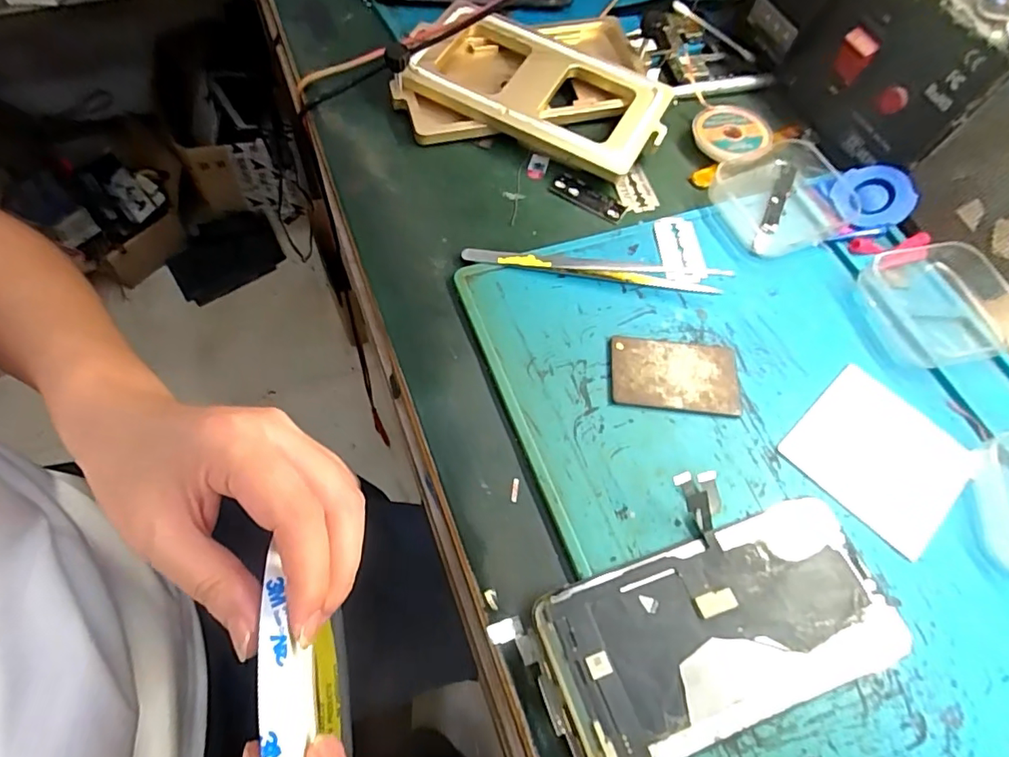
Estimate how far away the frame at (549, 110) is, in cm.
31.6
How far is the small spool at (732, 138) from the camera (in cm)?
31.6
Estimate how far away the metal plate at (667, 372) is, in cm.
25.4
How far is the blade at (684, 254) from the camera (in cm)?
28.6
